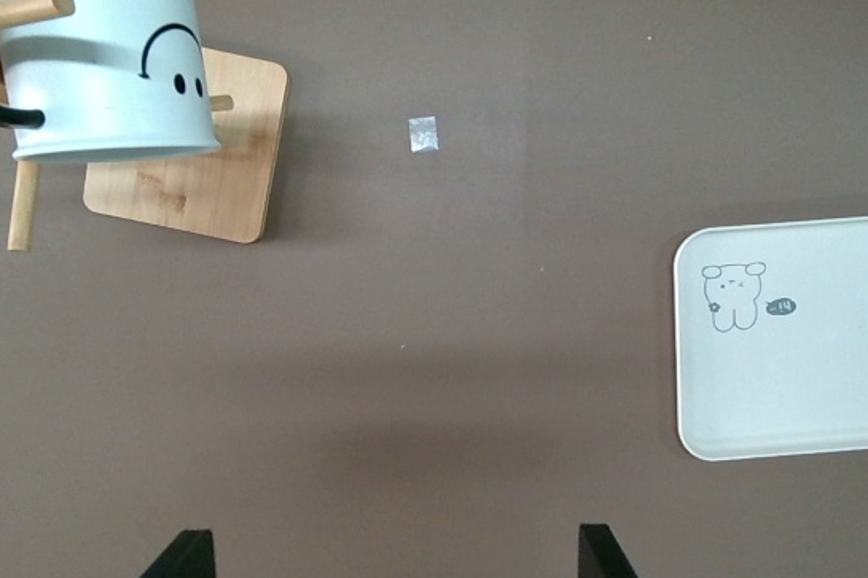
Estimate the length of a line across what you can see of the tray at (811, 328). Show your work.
True size ≈ 22.2 cm
Opposite edges: (804, 221), (820, 451)
Size in pixels = √((820 − 804)² + (451 − 221)²) = 231 px
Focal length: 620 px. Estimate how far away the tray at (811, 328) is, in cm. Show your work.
Distance = focal length × true size ÷ size in pixels = 620 × 22.2 ÷ 231 = 59.6 cm
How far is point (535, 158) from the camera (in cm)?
55.8
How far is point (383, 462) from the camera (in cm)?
59.1
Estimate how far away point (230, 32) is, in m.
0.54
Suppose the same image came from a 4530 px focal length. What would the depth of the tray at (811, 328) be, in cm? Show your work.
Distance = focal length × true size ÷ size in pixels = 4530 × 22.2 ÷ 231 = 435.4 cm
